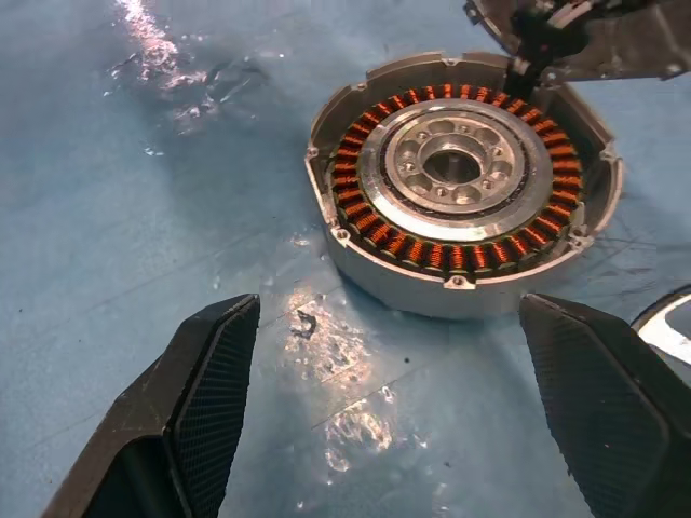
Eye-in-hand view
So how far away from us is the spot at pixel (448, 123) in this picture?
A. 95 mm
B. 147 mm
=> B. 147 mm
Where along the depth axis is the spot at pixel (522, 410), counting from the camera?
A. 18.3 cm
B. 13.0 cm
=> B. 13.0 cm
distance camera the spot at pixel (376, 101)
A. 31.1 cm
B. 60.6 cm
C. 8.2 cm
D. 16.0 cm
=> D. 16.0 cm
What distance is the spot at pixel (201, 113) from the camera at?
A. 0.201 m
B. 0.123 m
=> A. 0.201 m
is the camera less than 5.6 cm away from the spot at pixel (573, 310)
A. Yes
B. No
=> B. No
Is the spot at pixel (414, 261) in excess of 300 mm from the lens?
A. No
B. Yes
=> A. No
